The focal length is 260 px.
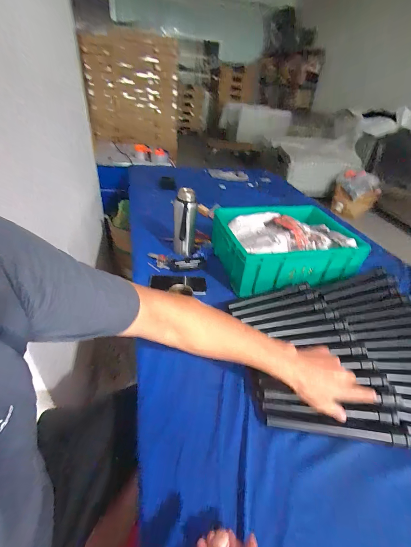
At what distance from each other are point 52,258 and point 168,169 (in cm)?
144.6

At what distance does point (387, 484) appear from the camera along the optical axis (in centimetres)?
40.3

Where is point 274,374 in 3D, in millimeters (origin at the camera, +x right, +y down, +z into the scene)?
(112, 164, 421)

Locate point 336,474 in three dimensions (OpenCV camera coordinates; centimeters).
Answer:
(20.9, 32.0, 41.2)

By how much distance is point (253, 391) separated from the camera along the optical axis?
1.648 feet

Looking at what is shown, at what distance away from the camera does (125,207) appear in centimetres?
130.1

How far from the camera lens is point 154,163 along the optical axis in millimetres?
1590

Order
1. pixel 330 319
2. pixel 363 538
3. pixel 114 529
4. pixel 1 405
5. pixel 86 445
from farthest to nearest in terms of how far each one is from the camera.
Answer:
1. pixel 330 319
2. pixel 86 445
3. pixel 114 529
4. pixel 363 538
5. pixel 1 405

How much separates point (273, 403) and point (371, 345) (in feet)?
0.92

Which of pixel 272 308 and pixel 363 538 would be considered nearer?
pixel 363 538

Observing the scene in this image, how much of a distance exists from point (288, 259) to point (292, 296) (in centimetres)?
9.8

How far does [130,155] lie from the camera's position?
1.66 m

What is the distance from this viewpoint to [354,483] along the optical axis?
1.323 feet

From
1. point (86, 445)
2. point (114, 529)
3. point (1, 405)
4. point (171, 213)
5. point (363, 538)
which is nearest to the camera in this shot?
point (1, 405)

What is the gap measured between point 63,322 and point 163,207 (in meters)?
1.07

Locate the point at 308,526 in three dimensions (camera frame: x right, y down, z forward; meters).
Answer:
(0.147, 0.362, 0.369)

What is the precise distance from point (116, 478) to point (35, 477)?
0.19 metres

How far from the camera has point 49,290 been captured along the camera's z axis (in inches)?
10.63

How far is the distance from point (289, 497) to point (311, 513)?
0.110ft

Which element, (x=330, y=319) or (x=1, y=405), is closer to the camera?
(x=1, y=405)

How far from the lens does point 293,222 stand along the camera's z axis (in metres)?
0.79

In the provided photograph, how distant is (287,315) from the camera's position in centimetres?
62.7

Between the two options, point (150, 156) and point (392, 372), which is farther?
point (150, 156)
